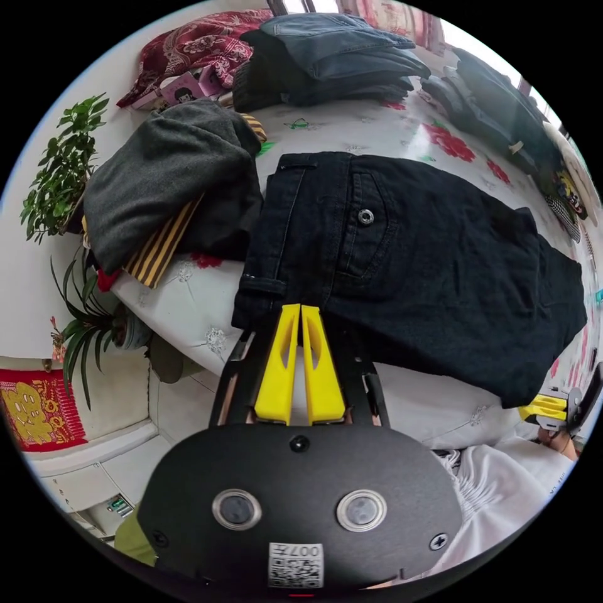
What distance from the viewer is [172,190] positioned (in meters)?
0.144

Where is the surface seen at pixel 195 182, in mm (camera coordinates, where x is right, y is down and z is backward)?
(-127, -145, -153)

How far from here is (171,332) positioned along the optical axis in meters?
0.223

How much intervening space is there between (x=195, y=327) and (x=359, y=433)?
0.233 meters

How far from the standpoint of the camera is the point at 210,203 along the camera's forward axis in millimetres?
201

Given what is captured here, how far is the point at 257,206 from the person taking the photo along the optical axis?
0.642 ft

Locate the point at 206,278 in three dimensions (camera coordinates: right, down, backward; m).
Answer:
(-0.132, -0.038, -0.219)

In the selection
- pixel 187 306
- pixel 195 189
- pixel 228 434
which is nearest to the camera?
pixel 228 434

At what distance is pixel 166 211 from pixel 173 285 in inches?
4.41

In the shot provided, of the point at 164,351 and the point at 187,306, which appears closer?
the point at 187,306

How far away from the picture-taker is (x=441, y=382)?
163 mm

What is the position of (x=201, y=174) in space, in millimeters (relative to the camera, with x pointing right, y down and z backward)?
(-120, -155, -151)

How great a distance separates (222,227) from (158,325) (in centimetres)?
19.1

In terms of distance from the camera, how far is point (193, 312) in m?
0.215

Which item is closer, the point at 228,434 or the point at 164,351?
the point at 228,434

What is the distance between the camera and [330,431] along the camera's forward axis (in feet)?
0.163

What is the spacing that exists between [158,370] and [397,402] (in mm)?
1123

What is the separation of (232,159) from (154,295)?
238 mm

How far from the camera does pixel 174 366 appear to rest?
736mm

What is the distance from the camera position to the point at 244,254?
0.200m

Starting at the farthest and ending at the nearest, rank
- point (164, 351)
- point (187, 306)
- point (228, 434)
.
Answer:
1. point (164, 351)
2. point (187, 306)
3. point (228, 434)

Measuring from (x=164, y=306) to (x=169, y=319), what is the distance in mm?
25

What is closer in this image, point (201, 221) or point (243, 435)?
point (243, 435)
